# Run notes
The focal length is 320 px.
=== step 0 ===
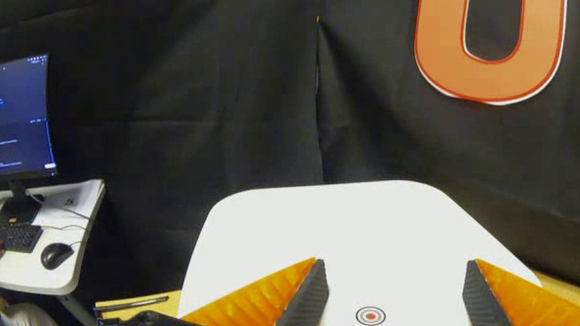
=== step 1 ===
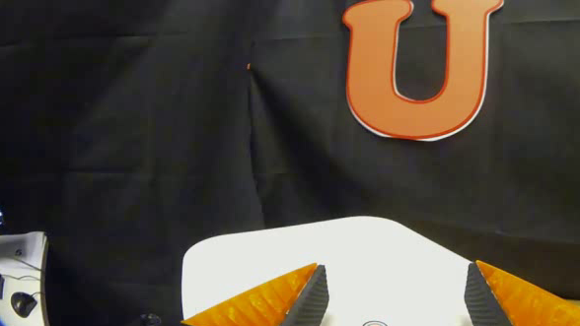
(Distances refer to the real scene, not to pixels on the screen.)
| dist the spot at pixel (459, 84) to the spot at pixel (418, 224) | 28.4 cm. |
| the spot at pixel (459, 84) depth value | 41.6 cm. |
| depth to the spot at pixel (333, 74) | 61.5 cm. |
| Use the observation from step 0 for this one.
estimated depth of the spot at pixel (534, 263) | 39.9 cm. |
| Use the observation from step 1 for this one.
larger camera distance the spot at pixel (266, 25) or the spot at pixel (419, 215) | The spot at pixel (266, 25). |
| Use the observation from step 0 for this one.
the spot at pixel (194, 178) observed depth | 81.8 cm. |
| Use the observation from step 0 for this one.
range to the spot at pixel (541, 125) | 31.8 cm. |
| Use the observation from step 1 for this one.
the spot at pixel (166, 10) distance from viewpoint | 66.1 cm. |
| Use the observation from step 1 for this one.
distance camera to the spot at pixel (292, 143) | 72.7 cm. |
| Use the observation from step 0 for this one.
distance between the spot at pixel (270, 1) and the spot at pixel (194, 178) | 53.2 cm. |
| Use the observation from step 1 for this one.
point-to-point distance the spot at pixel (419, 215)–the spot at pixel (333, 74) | 35.7 cm. |
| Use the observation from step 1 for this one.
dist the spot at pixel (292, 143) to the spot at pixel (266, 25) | 34.4 cm. |
